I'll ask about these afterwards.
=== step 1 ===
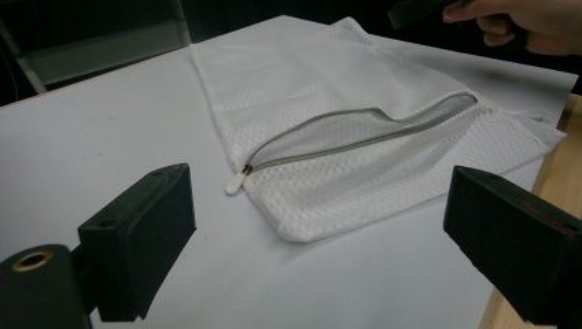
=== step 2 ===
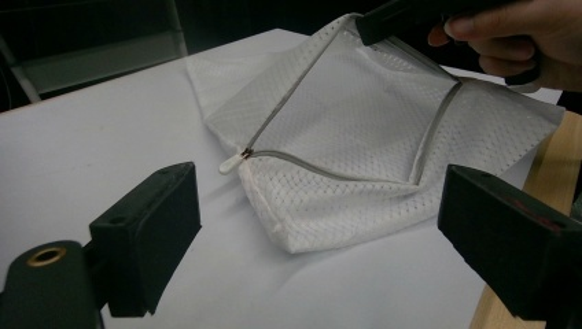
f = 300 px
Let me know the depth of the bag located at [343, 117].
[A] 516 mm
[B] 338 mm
B
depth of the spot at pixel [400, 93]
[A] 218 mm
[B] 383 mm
B
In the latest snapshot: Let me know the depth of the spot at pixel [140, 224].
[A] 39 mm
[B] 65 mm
B
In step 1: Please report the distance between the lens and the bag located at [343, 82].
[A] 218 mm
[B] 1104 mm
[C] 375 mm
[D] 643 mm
C
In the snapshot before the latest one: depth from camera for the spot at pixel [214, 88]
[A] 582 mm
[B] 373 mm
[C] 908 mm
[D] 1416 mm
B
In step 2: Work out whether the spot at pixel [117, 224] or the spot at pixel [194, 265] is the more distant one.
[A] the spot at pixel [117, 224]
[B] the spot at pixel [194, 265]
B
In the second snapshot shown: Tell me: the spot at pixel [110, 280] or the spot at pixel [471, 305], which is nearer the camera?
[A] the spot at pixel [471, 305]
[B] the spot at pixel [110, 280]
B
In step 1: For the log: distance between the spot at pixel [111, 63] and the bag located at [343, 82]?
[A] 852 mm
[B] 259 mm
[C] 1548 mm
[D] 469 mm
C
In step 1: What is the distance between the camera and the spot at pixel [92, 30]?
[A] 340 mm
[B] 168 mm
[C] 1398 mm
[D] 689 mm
C
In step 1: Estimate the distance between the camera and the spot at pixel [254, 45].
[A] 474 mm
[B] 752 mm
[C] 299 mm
A
